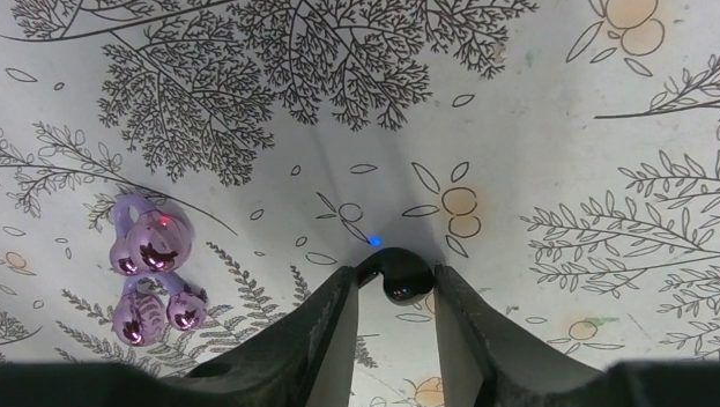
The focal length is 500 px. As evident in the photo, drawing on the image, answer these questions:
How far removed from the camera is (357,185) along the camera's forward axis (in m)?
0.141

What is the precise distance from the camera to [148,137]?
149 millimetres

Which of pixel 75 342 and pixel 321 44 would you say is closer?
pixel 321 44

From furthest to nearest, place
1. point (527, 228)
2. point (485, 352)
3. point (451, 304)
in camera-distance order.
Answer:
point (527, 228) → point (451, 304) → point (485, 352)

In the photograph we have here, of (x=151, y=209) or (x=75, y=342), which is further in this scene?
(x=75, y=342)

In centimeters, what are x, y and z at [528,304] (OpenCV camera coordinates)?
(5.1, 3.1, 14.8)

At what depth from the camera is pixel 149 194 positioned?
0.525ft

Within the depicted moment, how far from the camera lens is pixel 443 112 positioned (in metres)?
0.124

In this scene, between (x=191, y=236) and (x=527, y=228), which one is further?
(x=191, y=236)

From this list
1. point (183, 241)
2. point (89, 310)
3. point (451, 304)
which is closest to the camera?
point (451, 304)

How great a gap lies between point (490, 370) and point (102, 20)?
0.127 m

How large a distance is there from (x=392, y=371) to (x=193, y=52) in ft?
0.396

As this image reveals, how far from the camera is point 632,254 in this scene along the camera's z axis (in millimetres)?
131

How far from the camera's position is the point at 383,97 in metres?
0.126

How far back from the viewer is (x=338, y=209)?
14.6 cm

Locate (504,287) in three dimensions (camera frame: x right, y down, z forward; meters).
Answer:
(0.044, 0.025, 0.147)

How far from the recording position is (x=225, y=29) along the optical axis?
12.7 centimetres

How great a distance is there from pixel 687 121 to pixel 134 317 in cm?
17.2

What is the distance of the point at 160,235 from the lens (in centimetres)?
15.2

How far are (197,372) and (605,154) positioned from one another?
103 millimetres

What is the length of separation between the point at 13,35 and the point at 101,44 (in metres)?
0.026

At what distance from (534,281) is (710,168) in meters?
0.054

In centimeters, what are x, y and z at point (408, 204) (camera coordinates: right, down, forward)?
(1.4, 0.0, 14.0)
